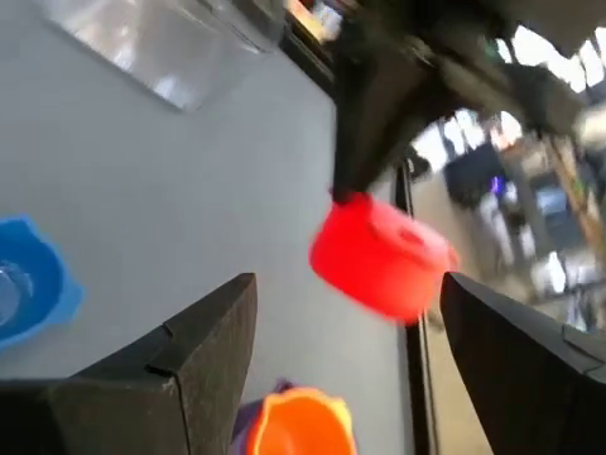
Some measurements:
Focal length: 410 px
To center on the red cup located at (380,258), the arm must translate right.
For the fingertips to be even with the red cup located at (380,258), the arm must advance 6.4 centimeters.
